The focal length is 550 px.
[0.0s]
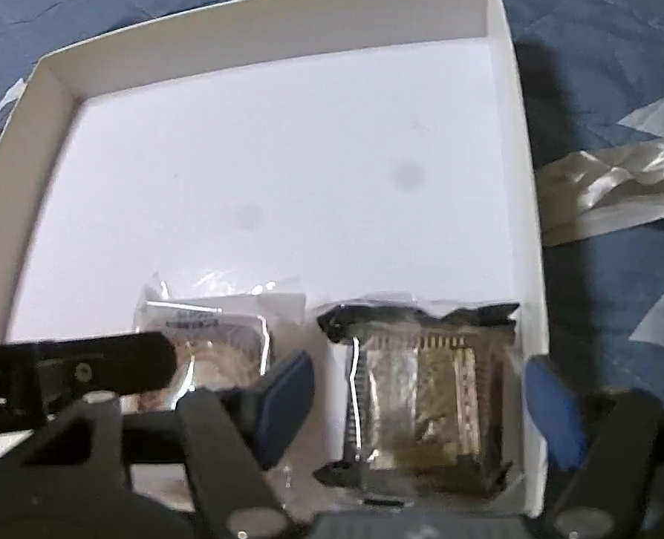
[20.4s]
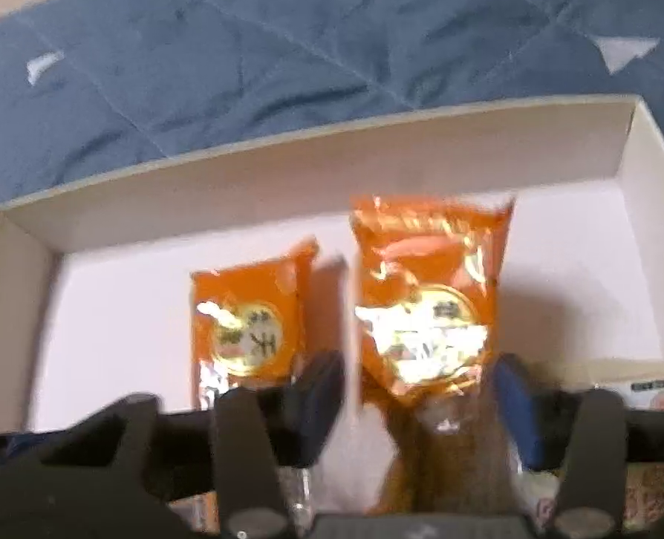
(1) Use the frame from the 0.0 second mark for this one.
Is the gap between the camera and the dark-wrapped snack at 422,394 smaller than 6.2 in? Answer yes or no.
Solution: no
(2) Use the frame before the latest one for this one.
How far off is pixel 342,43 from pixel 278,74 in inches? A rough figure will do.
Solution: The direct distance between pixel 278,74 and pixel 342,43 works out to 2 in.
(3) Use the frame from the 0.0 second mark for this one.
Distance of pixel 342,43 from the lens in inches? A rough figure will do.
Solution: Pixel 342,43 has a depth from the camera of 13 in.
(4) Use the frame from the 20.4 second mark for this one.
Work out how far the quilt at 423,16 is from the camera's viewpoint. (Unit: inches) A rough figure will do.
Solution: The quilt at 423,16 sits 12 in from the camera.
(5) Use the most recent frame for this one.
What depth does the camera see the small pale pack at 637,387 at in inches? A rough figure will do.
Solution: Relative to the camera, the small pale pack at 637,387 sits at a depth of 7 in.
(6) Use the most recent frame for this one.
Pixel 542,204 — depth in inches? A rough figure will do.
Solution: Measured from the camera, pixel 542,204 is 9 in away.
